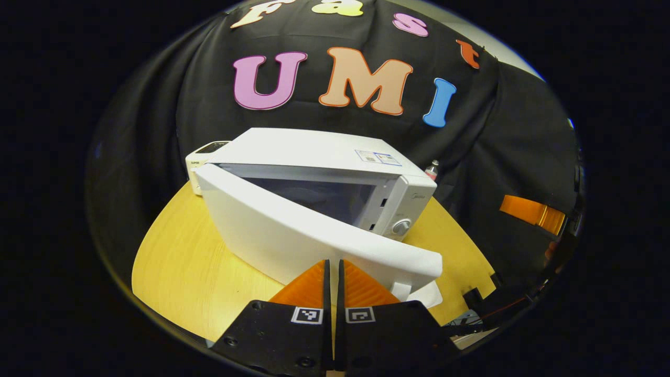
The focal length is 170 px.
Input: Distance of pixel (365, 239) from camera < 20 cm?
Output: yes
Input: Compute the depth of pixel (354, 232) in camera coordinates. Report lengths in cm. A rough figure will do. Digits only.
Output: 15
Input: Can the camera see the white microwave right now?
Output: yes
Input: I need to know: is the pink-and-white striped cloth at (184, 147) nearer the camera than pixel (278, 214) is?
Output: pink-and-white striped cloth not found
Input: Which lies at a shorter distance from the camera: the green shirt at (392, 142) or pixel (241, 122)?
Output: not in this picture
